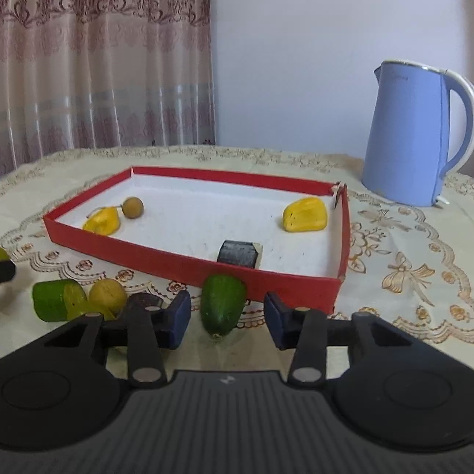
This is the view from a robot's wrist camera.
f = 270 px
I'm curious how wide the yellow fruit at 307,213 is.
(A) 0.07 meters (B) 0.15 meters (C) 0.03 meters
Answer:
C
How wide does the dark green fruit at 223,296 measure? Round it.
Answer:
0.03 meters
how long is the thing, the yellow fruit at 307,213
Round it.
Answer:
0.05 meters
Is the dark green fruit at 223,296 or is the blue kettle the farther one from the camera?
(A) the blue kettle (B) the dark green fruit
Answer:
A
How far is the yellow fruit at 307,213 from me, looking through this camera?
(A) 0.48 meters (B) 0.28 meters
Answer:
B
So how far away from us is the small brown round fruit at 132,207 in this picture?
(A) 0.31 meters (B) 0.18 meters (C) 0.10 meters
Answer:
A
